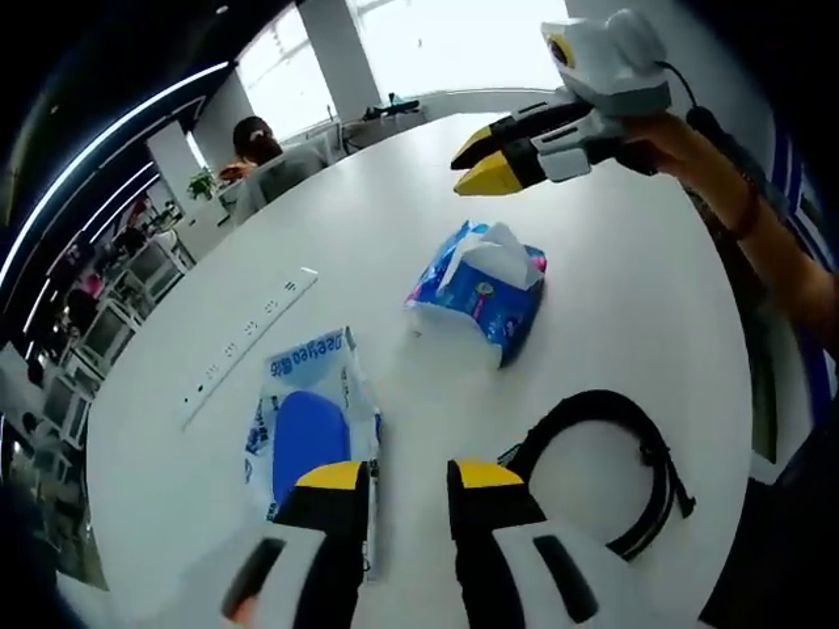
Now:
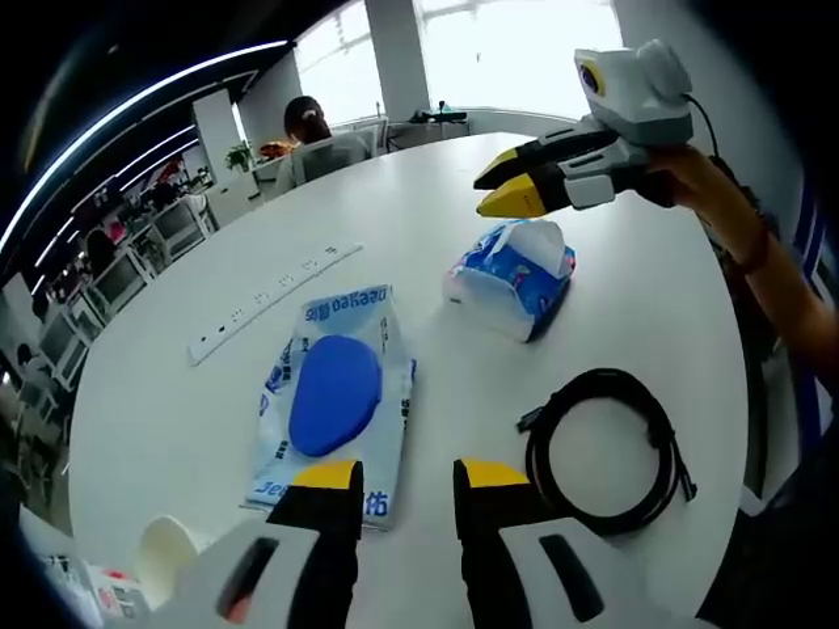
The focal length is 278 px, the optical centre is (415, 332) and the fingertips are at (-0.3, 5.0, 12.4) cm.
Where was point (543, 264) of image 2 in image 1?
[506, 278]
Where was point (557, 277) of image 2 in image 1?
[525, 287]
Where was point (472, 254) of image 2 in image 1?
[424, 283]
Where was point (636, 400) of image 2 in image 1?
[626, 419]
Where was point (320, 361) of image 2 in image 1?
[291, 419]
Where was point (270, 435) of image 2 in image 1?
[260, 500]
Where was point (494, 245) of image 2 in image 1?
[446, 271]
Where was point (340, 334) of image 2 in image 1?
[304, 389]
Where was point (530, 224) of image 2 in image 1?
[486, 237]
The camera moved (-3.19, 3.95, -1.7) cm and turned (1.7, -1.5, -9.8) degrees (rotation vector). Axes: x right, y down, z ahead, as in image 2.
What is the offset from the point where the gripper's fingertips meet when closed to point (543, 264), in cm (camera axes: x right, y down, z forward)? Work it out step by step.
Same point in image 1: (506, 278)
Lens distortion: too large to triangulate
Depth by eye ~ 23.2 cm
Right of the camera ~ 11.9 cm
Down from the camera ~ -6.3 cm
From the fingertips = (right, down, depth) - fingertips = (11.9, -6.3, 23.2) - (-0.3, 5.0, 12.4) = (12.2, -11.3, 10.8) cm
Between the fingers? no
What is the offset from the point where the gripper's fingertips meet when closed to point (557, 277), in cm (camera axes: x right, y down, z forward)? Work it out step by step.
Same point in image 1: (525, 287)
Lens distortion: too large to triangulate
Depth by eye ~ 23.7 cm
Right of the camera ~ 13.7 cm
Down from the camera ~ -5.3 cm
From the fingertips = (right, down, depth) - fingertips = (13.7, -5.3, 23.7) - (-0.3, 5.0, 12.4) = (14.0, -10.3, 11.3) cm
Between the fingers? no
